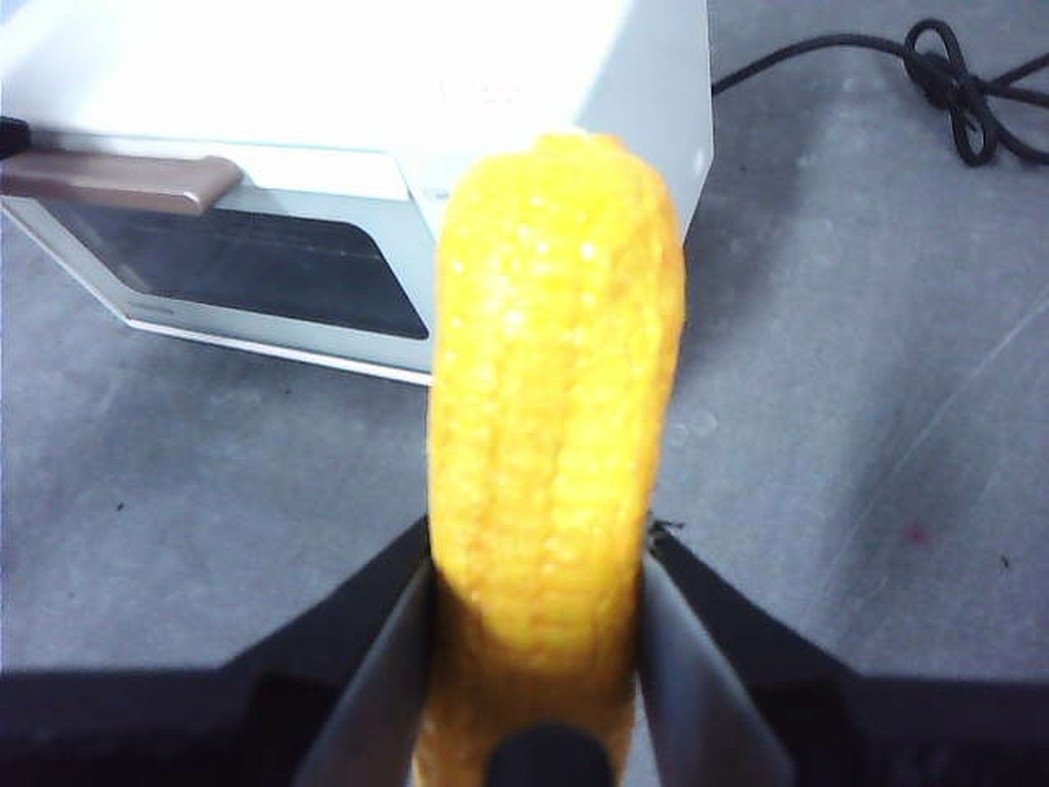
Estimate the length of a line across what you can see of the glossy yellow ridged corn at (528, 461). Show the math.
Physical size ≈ 3.2 cm
Endpoints: (430, 456), (656, 468)
Size in the image = √((656 - 430)² + (468 - 456)²) = 226 px
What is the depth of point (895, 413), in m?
0.381
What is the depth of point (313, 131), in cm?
27.9
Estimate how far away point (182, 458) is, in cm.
47.7
